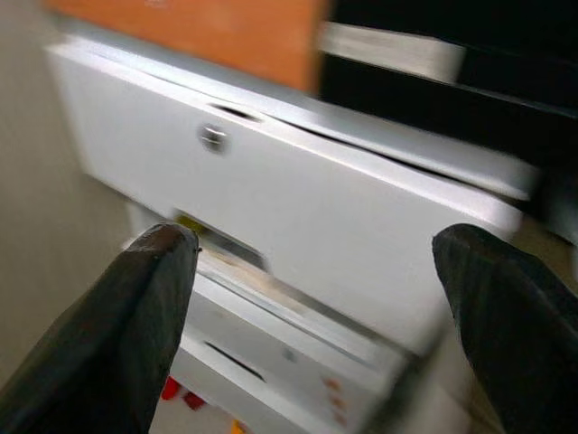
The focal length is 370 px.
From the camera's viewpoint, the farther of pixel (325, 99) and pixel (4, 100) is pixel (4, 100).
The distance from the camera to pixel (69, 131) comes out to 38.6 cm.
Pixel (189, 35) has a depth from the camera of 26.8 cm.
Of the two, pixel (359, 52) and pixel (485, 319), the farther is pixel (359, 52).
The range from the camera to pixel (168, 199) is 36.9 cm.
